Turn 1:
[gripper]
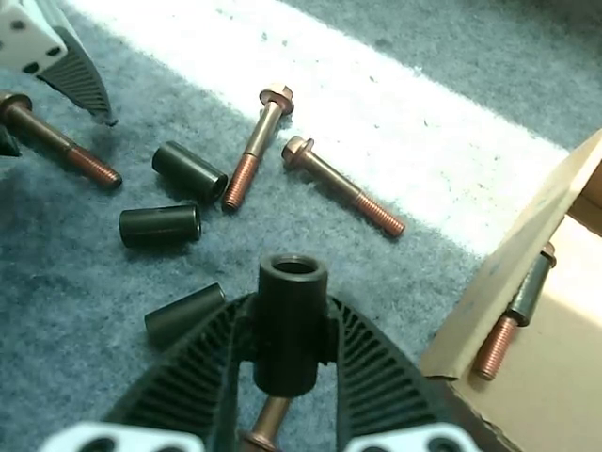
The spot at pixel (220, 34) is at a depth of 0.26 m.
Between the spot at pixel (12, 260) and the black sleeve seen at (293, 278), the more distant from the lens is the spot at pixel (12, 260).
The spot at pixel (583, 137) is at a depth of 0.26 m.
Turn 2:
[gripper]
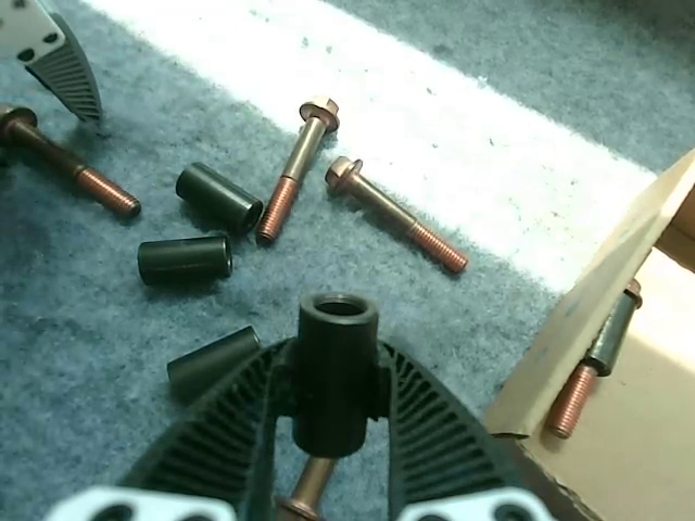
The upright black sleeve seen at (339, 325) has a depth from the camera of 0.11 m.
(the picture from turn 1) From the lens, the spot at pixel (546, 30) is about 0.29 m away.
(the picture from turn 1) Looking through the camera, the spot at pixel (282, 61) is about 0.26 m away.
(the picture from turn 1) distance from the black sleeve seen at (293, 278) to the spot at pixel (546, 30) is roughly 0.29 m
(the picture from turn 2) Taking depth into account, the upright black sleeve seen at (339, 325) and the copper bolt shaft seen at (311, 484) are 0.09 m apart.
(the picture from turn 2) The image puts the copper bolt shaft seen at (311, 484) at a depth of 0.17 m.
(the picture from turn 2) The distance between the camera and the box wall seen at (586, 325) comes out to 0.16 m.
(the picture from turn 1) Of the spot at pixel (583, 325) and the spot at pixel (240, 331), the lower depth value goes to the spot at pixel (240, 331).
